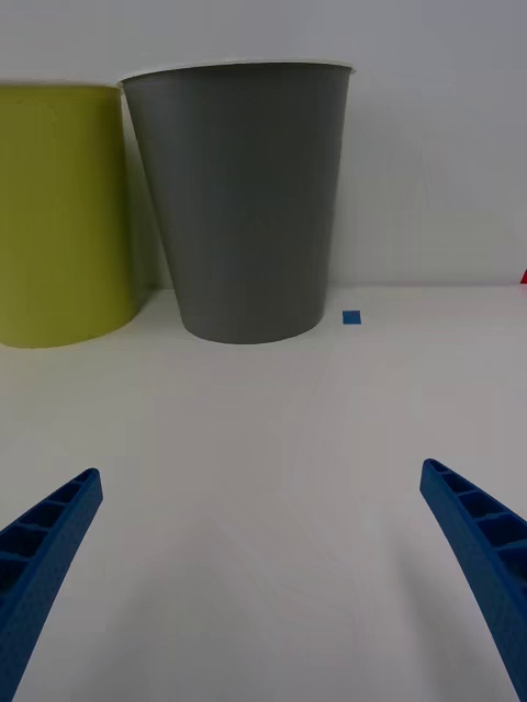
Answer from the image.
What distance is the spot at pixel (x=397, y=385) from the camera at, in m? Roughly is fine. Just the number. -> 0.34
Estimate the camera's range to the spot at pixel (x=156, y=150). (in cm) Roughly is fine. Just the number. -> 35
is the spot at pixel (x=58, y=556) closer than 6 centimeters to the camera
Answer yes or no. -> No
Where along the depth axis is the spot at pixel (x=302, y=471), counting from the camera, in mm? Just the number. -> 260
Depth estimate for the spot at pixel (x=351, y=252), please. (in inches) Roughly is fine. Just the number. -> 21
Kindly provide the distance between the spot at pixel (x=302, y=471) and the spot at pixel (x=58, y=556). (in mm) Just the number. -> 167
